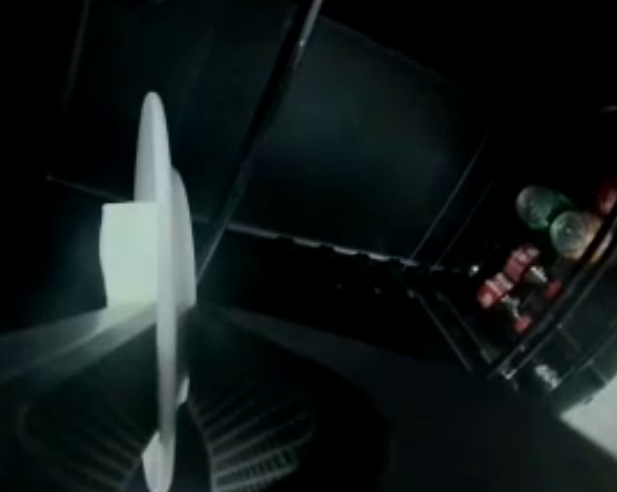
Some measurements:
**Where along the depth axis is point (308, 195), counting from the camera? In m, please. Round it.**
0.38 meters.

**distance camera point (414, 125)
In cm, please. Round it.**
37 centimeters.

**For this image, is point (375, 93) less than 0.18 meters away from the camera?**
No.

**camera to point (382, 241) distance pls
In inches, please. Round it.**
18 inches.

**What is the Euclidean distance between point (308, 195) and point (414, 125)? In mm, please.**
135 millimeters.

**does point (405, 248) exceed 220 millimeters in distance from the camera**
Yes.

